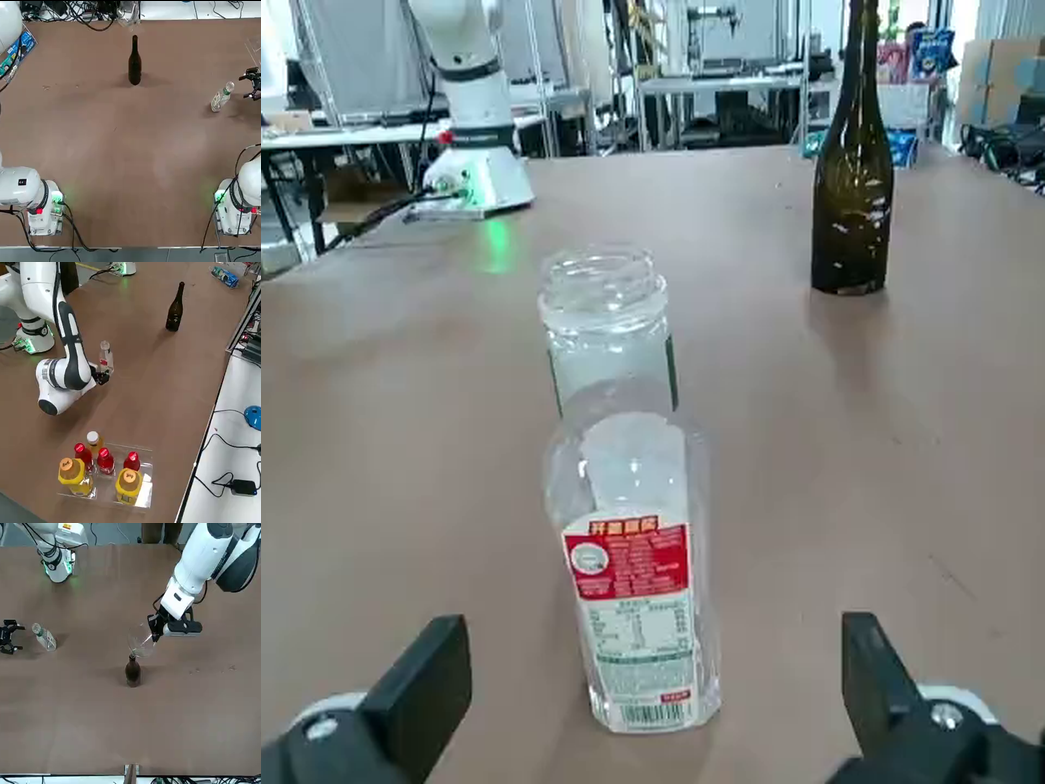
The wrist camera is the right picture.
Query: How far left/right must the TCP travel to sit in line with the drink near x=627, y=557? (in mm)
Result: 15 millimeters left
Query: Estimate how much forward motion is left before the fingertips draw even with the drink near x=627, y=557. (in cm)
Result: 6.0 centimeters
